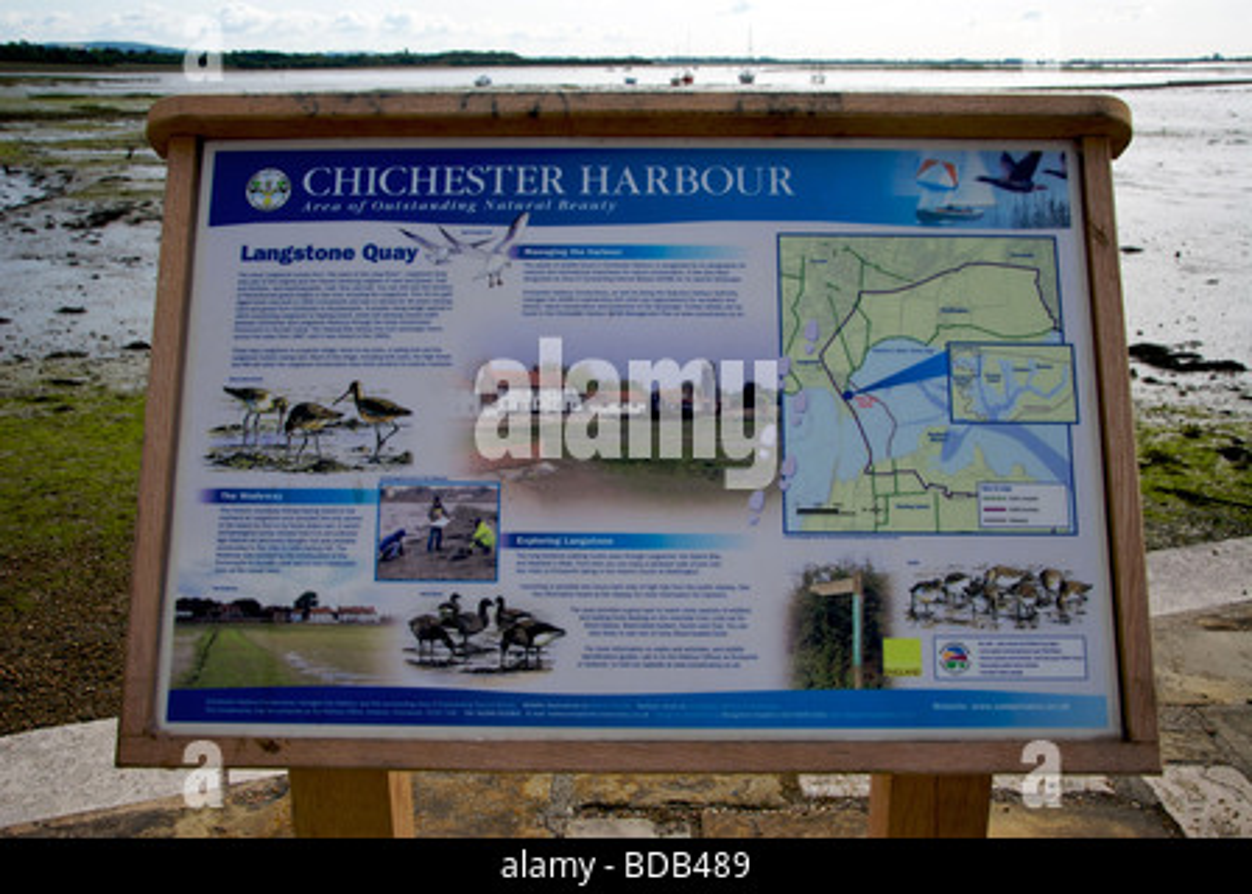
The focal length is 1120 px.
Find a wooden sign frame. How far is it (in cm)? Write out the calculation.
Pixel: (638, 118)
Endpoints: (152, 395), (1124, 386)
Apparent size = √((1124 - 152)² + (395 - 386)²) = 972 px
Actual size ≈ 117.0 cm
Depth = focal length × actual size / apparent size = 1120 × 117.0 / 972 = 134.8 cm
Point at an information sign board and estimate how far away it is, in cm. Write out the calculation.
Pixel: (641, 440)
Endpoints: (155, 440), (1127, 448)
Apparent size = √((1127 - 155)² + (448 - 440)²) = 972 px
Actual size ≈ 115.0 cm
Depth = focal length × actual size / apparent size = 1120 × 115.0 / 972 = 132.5 cm
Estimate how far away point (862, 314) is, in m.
1.349
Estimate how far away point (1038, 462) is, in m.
1.332
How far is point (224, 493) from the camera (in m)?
1.325
